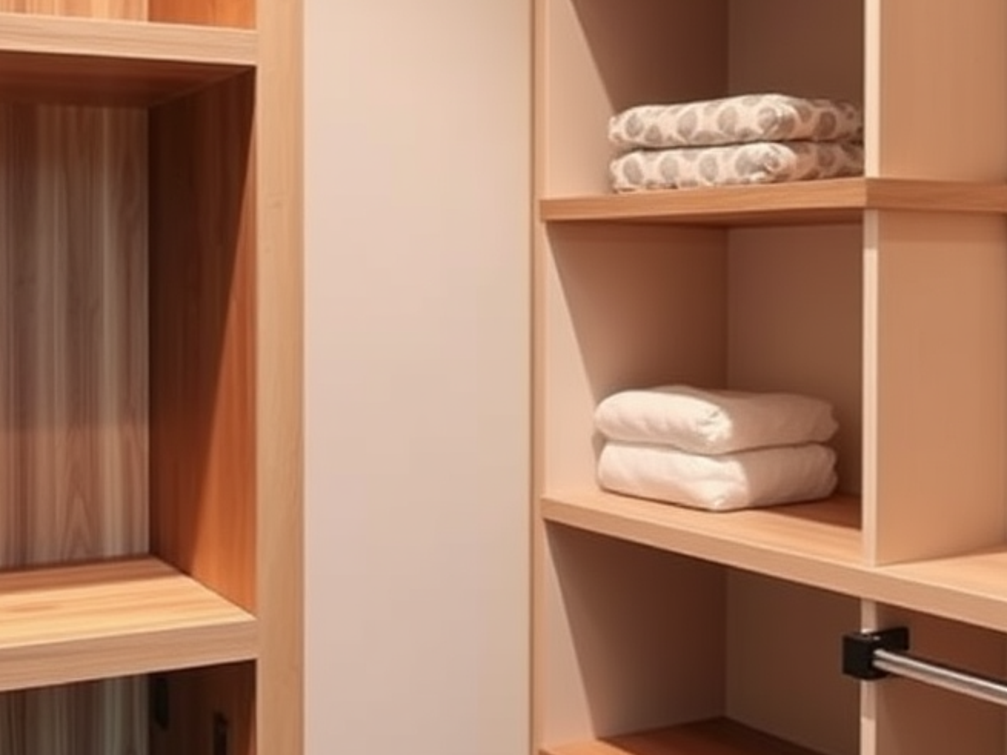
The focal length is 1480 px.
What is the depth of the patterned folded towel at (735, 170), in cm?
167.6
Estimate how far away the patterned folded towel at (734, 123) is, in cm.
168.8
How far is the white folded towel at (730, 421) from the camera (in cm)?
181.0
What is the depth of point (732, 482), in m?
1.805
